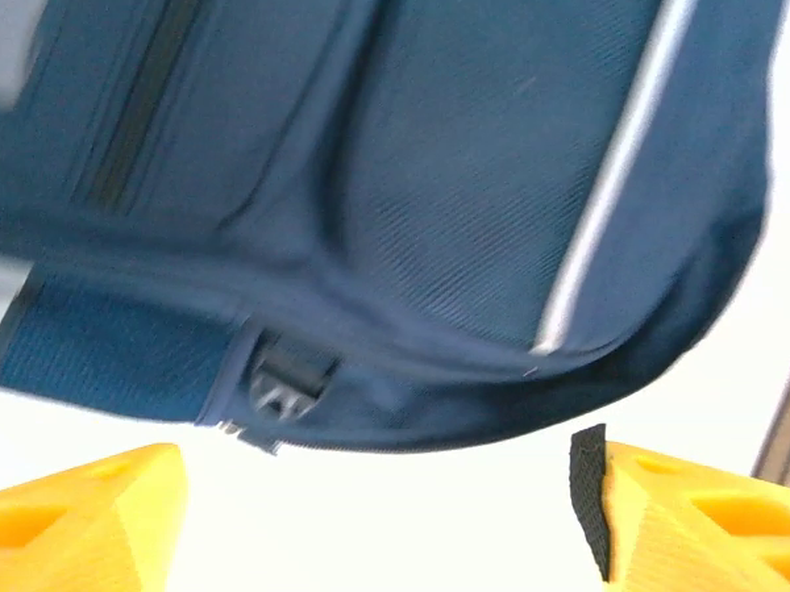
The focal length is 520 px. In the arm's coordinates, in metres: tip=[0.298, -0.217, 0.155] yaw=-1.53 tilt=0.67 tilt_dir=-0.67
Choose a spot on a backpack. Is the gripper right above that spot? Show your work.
Backpack: pixel (336, 204)
Spot straight below the gripper: (254, 379)
Gap right in the image ≈ 0.018 m
Gap up in the image ≈ 0.058 m
Image right, in the arm's axes = (cos(yaw), sin(yaw)) = (cos(-1.53), sin(-1.53)) = (0.041, -0.999)
Image up, in the arm's axes = (-sin(yaw), cos(yaw)) = (0.999, 0.041)
Move = gap right × image right + gap up × image up = 0.018 × (0.041, -0.999) + 0.058 × (0.999, 0.041) = (0.059, -0.016) m
New position = tip + move = (0.298, -0.217) + (0.059, -0.016) = (0.357, -0.233) m
Distance to move = √(0.059² + (-0.016)²) = 0.061 m
Lined up (within 0.02 m)? 0.061 ≥ 0.02, so no
